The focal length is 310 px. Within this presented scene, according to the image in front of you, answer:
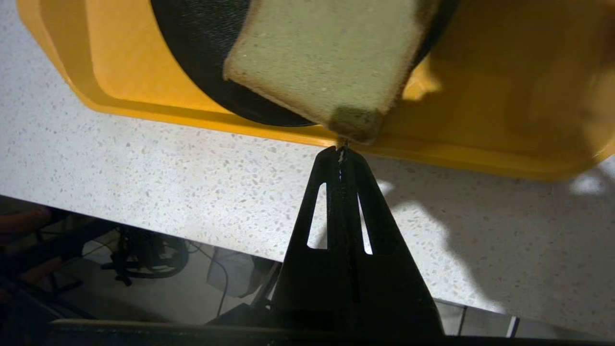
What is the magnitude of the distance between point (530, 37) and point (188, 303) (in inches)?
63.56

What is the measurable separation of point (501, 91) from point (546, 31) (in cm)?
3.5

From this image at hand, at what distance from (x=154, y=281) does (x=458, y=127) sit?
164.2 cm

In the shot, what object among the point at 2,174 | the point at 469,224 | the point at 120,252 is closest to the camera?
the point at 469,224

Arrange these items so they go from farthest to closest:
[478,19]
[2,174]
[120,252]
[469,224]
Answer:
1. [120,252]
2. [2,174]
3. [469,224]
4. [478,19]

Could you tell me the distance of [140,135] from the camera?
0.891 ft

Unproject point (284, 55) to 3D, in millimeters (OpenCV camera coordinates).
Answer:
(-16, -70, 184)

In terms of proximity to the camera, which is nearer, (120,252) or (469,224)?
(469,224)

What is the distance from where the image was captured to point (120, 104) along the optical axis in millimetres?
258

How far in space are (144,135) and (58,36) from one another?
97 millimetres

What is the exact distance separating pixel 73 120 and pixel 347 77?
274mm

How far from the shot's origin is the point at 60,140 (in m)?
0.305

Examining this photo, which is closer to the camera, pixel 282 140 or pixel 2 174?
pixel 282 140

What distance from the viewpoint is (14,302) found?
44.7 centimetres

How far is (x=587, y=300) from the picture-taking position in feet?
0.646

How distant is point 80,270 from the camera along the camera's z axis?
1.637 meters

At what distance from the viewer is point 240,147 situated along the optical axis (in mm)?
243

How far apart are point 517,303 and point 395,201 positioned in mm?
108

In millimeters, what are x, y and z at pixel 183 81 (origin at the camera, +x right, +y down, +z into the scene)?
(-99, -71, 240)

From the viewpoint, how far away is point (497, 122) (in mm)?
184

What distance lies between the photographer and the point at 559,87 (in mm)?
171

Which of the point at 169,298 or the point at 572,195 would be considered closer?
the point at 572,195

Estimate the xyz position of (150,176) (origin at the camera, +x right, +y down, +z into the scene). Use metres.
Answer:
(-0.145, 0.003, 0.280)
